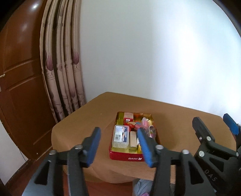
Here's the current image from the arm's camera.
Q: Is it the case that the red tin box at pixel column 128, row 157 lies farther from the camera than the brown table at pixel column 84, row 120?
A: no
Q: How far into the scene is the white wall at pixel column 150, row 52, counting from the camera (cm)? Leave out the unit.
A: 59.0
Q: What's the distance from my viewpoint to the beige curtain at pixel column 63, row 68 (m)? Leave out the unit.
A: 0.738
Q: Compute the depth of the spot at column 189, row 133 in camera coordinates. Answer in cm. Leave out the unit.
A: 38.0
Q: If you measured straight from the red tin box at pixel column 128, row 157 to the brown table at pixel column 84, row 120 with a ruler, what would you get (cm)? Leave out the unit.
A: 32.0
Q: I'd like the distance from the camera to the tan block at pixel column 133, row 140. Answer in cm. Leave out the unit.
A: 34.9
